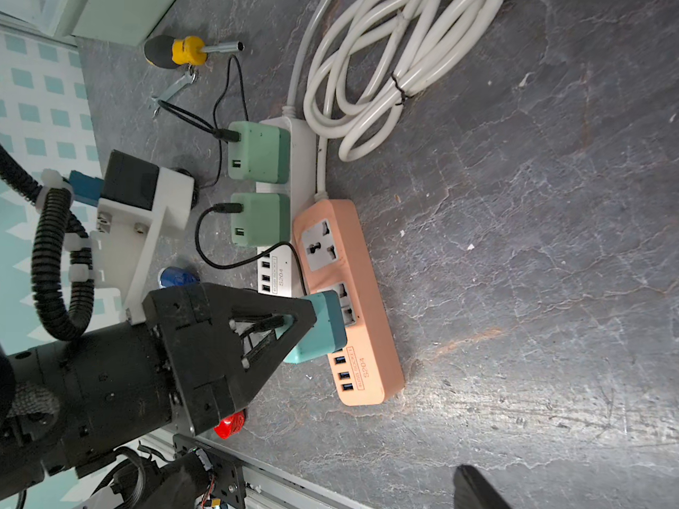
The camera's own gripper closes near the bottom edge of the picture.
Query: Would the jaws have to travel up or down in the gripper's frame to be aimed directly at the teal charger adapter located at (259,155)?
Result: Go up.
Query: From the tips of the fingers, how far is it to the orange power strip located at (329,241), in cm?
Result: 21.8 cm.
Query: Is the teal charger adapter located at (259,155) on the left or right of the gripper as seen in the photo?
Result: Left.
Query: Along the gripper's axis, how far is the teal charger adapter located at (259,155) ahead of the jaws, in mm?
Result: The teal charger adapter located at (259,155): 235 mm.
